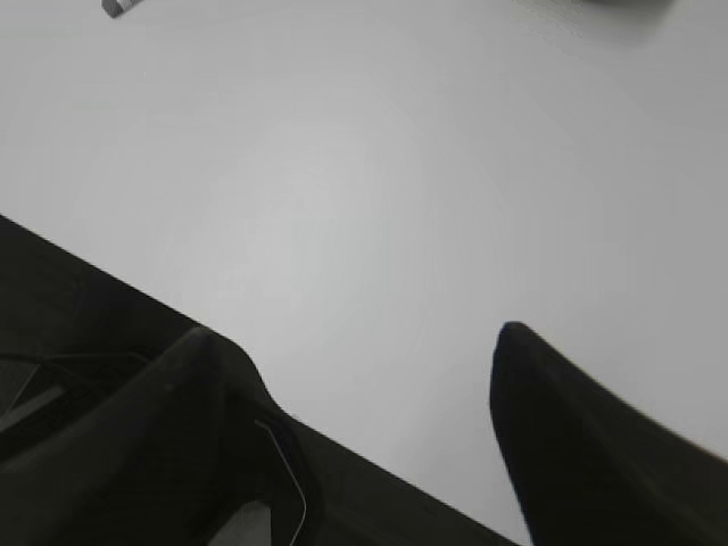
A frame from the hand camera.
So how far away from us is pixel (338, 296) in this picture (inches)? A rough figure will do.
It's about 16 in away.
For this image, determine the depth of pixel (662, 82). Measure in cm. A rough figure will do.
Pixel (662, 82) sits about 45 cm away.
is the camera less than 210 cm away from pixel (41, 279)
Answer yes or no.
yes
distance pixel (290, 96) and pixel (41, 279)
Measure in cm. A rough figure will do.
Straight line: 97 cm.
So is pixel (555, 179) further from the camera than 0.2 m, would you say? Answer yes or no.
yes
